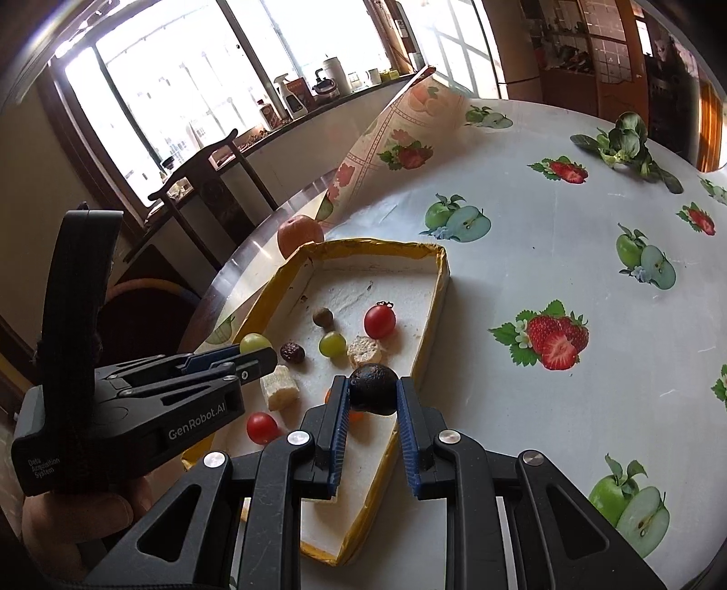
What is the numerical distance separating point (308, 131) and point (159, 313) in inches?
43.70

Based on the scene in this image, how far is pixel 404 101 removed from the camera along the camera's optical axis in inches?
15.76

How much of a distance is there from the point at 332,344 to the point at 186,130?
4.081 ft

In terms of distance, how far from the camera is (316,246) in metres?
0.336

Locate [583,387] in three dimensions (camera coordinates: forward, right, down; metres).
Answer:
(0.173, 0.172, 0.062)

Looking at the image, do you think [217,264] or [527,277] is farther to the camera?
[217,264]

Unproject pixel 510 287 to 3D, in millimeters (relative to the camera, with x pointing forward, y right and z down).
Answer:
(258, 141, -25)

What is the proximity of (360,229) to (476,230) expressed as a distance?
17.1 cm

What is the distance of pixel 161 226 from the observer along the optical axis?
2.921 ft

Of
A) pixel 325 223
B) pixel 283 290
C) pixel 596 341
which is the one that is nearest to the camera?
pixel 596 341

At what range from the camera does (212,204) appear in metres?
0.972

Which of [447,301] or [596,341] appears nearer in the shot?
[596,341]

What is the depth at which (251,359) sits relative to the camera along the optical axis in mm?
165

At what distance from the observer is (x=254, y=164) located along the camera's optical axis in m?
1.061

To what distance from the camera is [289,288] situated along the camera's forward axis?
0.334 meters

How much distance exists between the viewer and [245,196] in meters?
1.082

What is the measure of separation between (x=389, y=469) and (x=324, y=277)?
0.251 m

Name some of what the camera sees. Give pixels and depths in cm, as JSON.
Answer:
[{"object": "dark round fruit", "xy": [374, 388], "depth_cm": 11.8}]
